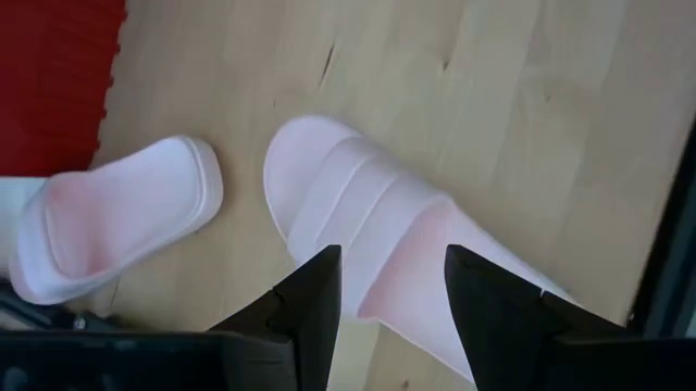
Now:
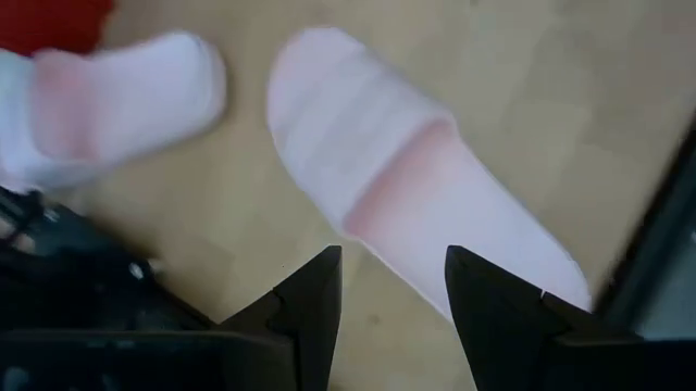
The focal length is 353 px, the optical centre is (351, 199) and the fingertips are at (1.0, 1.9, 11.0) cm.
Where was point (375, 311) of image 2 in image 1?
[403, 377]
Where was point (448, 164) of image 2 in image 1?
[453, 236]
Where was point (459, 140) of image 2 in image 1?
[460, 213]
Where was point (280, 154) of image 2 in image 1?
[286, 241]
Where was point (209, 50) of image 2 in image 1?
[201, 149]
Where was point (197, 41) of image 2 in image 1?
[188, 142]
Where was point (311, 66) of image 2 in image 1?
[304, 156]
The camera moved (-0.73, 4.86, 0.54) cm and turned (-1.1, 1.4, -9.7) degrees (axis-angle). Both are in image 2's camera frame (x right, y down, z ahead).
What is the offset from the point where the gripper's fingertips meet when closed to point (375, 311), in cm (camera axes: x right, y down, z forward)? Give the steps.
Match in image 1: (403, 377)
Lens distortion: small
Without the rotation = (403, 377) rotated by (1.1, -1.4, 9.7) degrees = (364, 374)
Disparity in y = 374 - 311 = 63 px
Pixels from centre = 374 - 199 = 175 px
Depth = (focal length · move down - pixels from centre · move ahead) / disparity = (353 · 4.86 - 175 · 0.54) / 63 = (1715.58 - 94.5) / 63 = 1621.08 / 63 = 25.7 cm
Right of the camera = (x - centre x) · depth / focal length = (375 - 351) · 25.7 / 353 = 1.7 cm
Down from the camera = (y - centre y) · depth / focal length = (311 - 199) · 25.7 / 353 = 8.2 cm
Offset = (right, down, depth) - fingertips = (1.7, 8.2, 25.7) - (1.0, 1.9, 11.0) = (0.7, 6.3, 14.7) cm
Between the fingers? no
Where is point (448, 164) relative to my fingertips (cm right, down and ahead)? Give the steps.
Match in image 1: (453, 236)
Lens distortion: small
Without the rotation = (453, 236) rotated by (1.1, -1.4, 9.7) degrees = (437, 245)
Disparity in y = 245 - 164 = 81 px
Pixels from centre = 245 - 199 = 46 px
Depth = (focal length · move down - pixels from centre · move ahead) / disparity = (353 · 4.86 - 46 · 0.54) / 81 = (1715.58 - 24.84) / 81 = 1690.74 / 81 = 20.9 cm
Right of the camera = (x - centre x) · depth / focal length = (448 - 351) · 20.9 / 353 = 5.7 cm
Down from the camera = (y - centre y) · depth / focal length = (164 - 199) · 20.9 / 353 = -2.1 cm
Offset = (right, down, depth) - fingertips = (5.7, -2.1, 20.9) - (1.0, 1.9, 11.0) = (4.7, -4.0, 9.9) cm
Between the fingers? no
